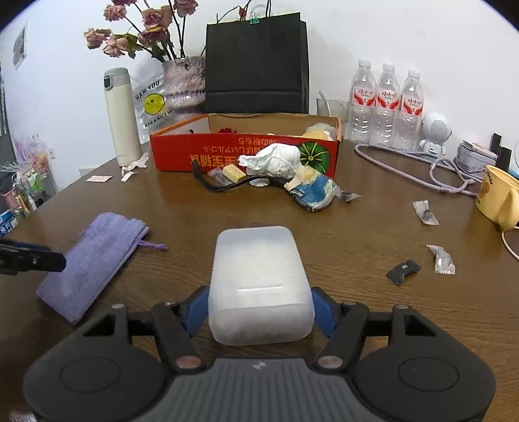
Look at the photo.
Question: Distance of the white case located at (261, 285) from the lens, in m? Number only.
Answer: 0.120

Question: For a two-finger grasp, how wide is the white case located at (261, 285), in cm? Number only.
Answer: 5.2

